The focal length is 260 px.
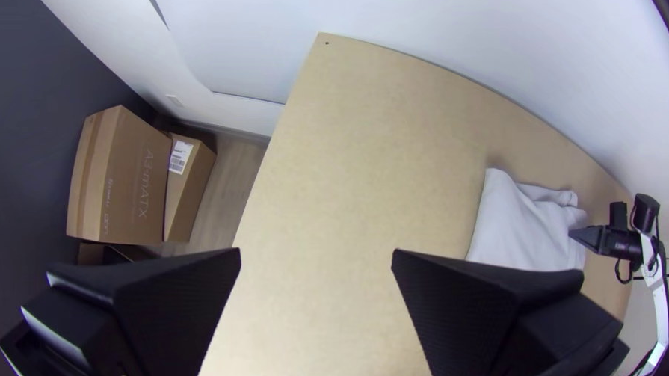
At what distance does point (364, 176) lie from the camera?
377 mm

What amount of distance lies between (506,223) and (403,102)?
27.3cm

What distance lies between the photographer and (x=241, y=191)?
125.3cm

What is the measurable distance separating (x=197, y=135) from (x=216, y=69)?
0.77 meters

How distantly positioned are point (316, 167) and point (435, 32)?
0.32 meters

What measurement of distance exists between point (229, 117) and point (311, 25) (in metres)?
0.75

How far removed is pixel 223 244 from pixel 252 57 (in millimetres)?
945

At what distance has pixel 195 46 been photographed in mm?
542

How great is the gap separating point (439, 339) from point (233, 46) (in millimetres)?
669

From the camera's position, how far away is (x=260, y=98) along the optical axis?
79.5 cm

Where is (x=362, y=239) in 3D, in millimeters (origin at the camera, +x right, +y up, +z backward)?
(39, -72, -357)

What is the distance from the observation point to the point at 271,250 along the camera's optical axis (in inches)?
13.71

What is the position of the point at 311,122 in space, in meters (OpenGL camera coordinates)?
(-0.035, 0.102, -0.392)

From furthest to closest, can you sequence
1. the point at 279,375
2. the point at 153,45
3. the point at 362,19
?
the point at 153,45 → the point at 362,19 → the point at 279,375

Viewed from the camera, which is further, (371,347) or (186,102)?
(186,102)

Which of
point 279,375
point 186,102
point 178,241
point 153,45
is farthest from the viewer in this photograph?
point 178,241

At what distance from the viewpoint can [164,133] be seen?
105.6cm

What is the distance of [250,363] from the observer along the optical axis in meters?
0.31

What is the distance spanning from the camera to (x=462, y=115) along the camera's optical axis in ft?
1.34

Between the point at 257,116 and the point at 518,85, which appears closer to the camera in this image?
the point at 518,85

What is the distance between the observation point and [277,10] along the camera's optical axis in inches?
15.61

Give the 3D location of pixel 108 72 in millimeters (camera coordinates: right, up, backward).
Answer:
(-974, 511, -708)

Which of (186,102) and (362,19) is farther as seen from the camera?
(186,102)
